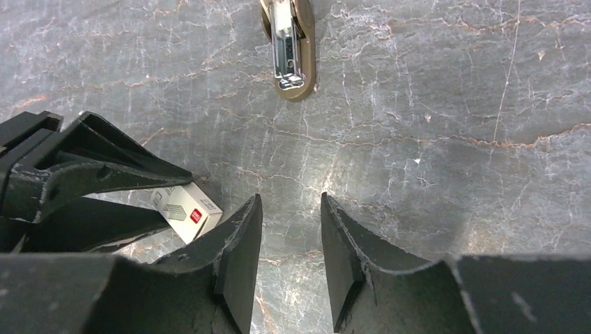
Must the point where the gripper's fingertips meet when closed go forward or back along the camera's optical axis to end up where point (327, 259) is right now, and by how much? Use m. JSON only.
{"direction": "back", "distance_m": 0.032}

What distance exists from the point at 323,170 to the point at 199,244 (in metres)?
0.115

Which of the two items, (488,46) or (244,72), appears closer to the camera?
(488,46)

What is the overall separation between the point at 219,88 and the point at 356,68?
107 mm

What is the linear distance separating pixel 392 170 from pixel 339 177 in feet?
0.102

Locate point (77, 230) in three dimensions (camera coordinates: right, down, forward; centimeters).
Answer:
(-12.9, 3.7, 17.8)

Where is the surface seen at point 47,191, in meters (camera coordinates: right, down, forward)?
(-0.099, 0.009, 0.119)

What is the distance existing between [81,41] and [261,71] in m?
0.248

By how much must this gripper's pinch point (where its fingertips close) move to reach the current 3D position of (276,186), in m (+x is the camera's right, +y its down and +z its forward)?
(-0.010, -0.004, 0.053)

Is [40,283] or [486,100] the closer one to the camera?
[40,283]

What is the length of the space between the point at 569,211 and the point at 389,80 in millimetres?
107

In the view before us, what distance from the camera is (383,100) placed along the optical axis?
0.579 feet

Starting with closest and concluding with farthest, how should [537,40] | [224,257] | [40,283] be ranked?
[40,283] → [224,257] → [537,40]

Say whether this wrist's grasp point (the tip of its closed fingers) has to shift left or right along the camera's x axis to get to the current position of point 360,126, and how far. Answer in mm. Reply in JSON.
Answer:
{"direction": "right", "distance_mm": 42}

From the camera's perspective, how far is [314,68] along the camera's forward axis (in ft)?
0.642

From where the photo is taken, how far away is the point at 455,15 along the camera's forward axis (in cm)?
16.4

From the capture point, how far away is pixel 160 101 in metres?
0.262

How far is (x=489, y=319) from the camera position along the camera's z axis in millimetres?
30

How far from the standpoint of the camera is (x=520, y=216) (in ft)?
0.468

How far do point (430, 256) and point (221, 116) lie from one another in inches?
6.69

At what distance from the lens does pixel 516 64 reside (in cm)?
14.9

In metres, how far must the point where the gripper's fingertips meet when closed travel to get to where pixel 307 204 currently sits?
0.044

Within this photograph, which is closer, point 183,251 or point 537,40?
point 183,251

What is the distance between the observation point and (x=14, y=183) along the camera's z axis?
112mm

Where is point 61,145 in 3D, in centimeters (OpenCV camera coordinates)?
(-11.7, -1.1, 15.0)

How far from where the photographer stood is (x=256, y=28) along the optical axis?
223 millimetres

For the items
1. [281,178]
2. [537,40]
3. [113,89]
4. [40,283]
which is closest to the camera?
[40,283]
